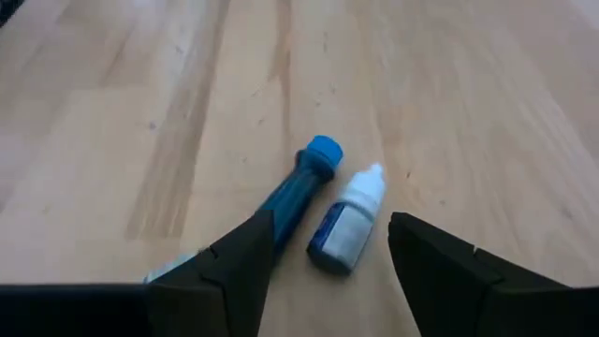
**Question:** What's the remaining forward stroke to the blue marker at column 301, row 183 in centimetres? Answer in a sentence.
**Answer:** The blue marker at column 301, row 183 lies ahead of the gripper tips, along the gripper axis, by 2.8 cm.

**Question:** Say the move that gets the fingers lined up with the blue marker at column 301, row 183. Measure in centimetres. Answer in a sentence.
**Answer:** To point right at the blue marker at column 301, row 183, I need to shift 1.1 cm to the left and 0.3 cm up.

